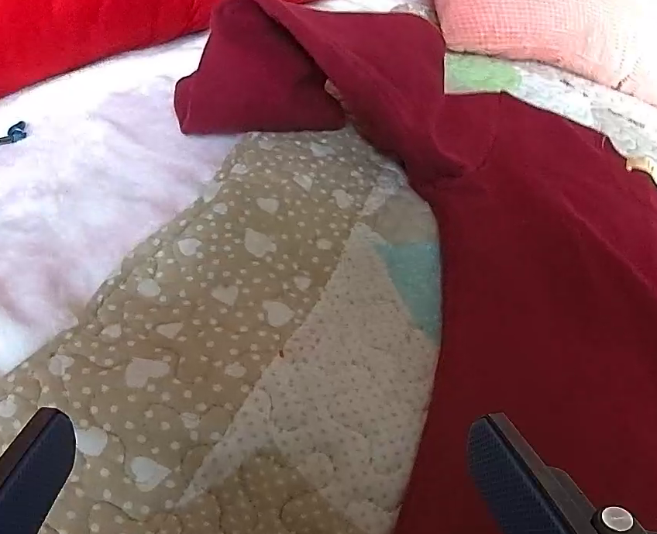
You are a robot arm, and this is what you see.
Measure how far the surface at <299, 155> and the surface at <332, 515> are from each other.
About 8.0 inches.
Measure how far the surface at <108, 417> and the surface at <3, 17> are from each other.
About 10.8 inches.
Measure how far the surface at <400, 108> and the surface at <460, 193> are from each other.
About 2.4 inches.
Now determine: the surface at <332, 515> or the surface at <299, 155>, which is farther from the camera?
Looks like the surface at <299, 155>.
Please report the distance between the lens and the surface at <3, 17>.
It's 9.2 inches away.
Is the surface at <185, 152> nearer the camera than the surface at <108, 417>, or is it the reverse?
That's the surface at <108, 417>.
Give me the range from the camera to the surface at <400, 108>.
Estimated at 10.5 inches.
